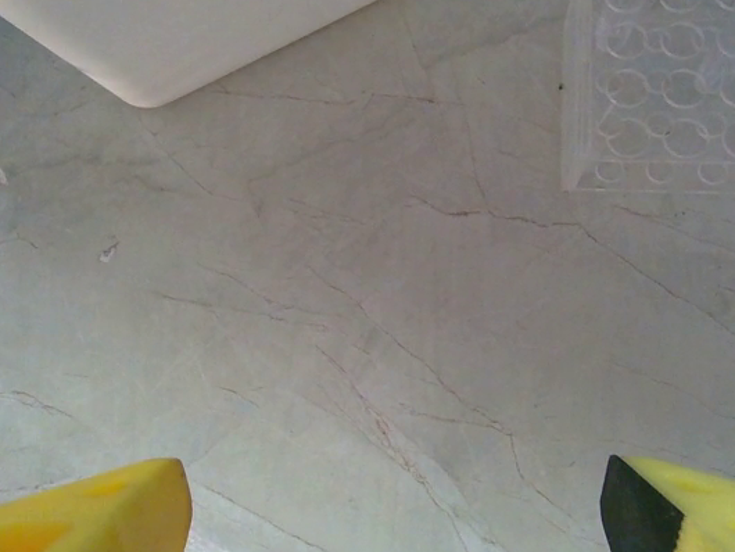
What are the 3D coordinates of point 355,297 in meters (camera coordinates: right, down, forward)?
(-0.005, 0.009, 0.224)

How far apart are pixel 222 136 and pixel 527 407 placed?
17.7 centimetres

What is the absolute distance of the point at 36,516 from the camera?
73mm

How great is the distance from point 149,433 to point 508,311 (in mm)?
155

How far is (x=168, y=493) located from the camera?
0.286 feet

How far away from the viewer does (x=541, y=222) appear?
0.22 meters

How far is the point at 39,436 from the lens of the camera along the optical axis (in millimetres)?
236

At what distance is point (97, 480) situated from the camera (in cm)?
8.3

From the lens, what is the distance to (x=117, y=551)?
0.07 metres

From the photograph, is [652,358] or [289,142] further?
[289,142]

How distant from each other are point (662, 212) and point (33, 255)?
0.28 meters

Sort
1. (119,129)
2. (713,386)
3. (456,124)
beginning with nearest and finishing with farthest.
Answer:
(713,386)
(456,124)
(119,129)

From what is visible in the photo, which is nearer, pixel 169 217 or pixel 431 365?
pixel 431 365

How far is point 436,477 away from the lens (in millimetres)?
203

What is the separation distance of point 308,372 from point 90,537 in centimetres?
15.2

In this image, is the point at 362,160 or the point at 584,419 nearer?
the point at 584,419

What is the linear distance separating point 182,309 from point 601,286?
0.567 ft

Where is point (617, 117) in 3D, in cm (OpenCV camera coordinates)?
(9.1, -5.7, 19.3)

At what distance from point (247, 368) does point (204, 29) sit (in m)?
0.14

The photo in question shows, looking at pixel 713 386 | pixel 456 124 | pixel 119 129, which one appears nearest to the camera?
pixel 713 386

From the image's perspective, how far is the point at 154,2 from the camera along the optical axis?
20.0 cm

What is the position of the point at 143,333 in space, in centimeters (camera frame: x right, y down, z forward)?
(-9.7, 2.5, 23.8)

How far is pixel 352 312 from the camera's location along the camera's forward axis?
223 mm
